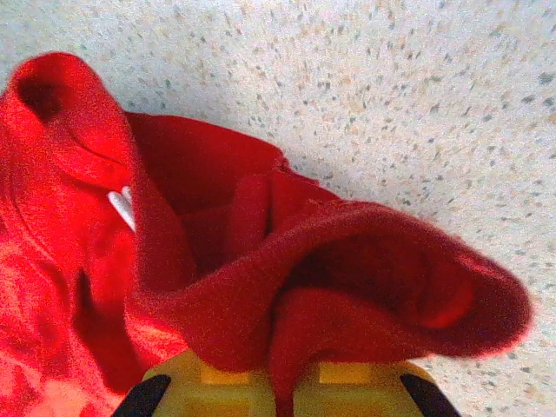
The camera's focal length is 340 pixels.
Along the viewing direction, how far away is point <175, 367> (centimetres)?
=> 6.7 centimetres.
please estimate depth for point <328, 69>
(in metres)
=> 0.152 metres.
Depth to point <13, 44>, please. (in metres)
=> 0.224 metres.
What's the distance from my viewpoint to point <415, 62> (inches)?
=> 5.5 inches.
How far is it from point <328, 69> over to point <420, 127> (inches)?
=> 1.9 inches.
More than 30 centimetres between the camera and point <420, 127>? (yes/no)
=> No.
